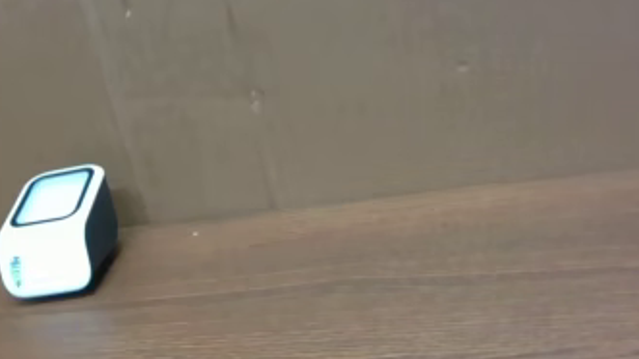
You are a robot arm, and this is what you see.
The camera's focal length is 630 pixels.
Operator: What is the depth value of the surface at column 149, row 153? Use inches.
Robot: 26.1 in
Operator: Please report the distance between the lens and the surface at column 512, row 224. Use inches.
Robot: 21.5 in
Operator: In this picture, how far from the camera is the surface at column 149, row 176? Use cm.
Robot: 67.1 cm
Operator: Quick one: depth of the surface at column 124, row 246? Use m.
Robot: 0.649 m
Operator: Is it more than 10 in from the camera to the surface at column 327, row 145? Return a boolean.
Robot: True
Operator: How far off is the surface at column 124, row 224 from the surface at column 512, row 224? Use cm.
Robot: 41.3 cm
